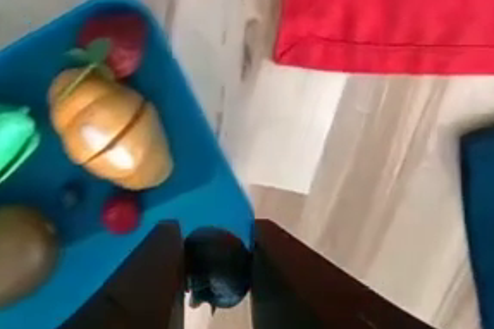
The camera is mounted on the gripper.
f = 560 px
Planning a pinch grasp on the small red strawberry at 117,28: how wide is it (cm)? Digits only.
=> 2.8
